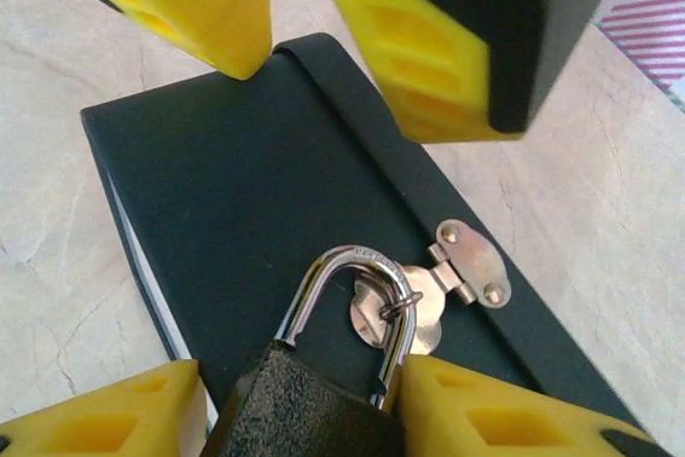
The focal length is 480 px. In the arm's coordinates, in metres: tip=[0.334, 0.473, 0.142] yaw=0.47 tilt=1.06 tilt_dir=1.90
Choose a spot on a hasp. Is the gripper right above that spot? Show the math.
Hasp: pixel (470, 261)
Where the gripper would land: (300, 383)
Offset right in the image ≈ 0.040 m
Offset up in the image ≈ 0.028 m
Image right, in the arm's axes = (cos(yaw), sin(yaw)) = (cos(0.47), sin(0.47)) = (0.892, 0.453)
Image up, in the arm's axes = (-sin(yaw), cos(yaw)) = (-0.453, 0.892)
Move = offset right × image right + offset up × image up = 0.040 × (0.892, 0.453) + 0.028 × (-0.453, 0.892) = (0.023, 0.043) m
Target = tip + move = (0.334, 0.473) + (0.023, 0.043) = (0.357, 0.516) m
Distance to move = √(0.023² + 0.043²) = 0.049 m
Lined up (within 0.02 m)? 0.049 ≥ 0.02, so no
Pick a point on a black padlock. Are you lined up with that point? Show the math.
Black padlock: pixel (299, 435)
Where the gripper would land: (300, 383)
Offset right in the image ≈ -0.004 m
Offset up in the image ≈ -0.012 m
Image right, in the arm's axes = (cos(yaw), sin(yaw)) = (cos(0.47), sin(0.47)) = (0.892, 0.453)
Image up, in the arm's axes = (-sin(yaw), cos(yaw)) = (-0.453, 0.892)
Move = offset right × image right + offset up × image up = -0.004 × (0.892, 0.453) + (-0.012) × (-0.453, 0.892) = (0.002, -0.013) m
Target = tip + move = (0.334, 0.473) + (0.002, -0.013) = (0.336, 0.460) m
Distance to move = √(0.002² + (-0.013)²) = 0.013 m
Lined up (within 0.02 m)? 0.013 < 0.02, so yes
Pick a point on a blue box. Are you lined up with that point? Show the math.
Blue box: pixel (227, 179)
Where the gripper would land: (300, 383)
Offset right in the image ≈ -0.018 m
Offset up in the image ≈ 0.046 m
Image right, in the arm's axes = (cos(yaw), sin(yaw)) = (cos(0.47), sin(0.47)) = (0.892, 0.453)
Image up, in the arm's axes = (-sin(yaw), cos(yaw)) = (-0.453, 0.892)
Move = offset right × image right + offset up × image up = -0.018 × (0.892, 0.453) + 0.046 × (-0.453, 0.892) = (-0.037, 0.033) m
Target = tip + move = (0.334, 0.473) + (-0.037, 0.033) = (0.297, 0.506) m
Distance to move = √((-0.037)² + 0.033²) = 0.050 m
Lined up (within 0.02 m)? 0.050 ≥ 0.02, so no
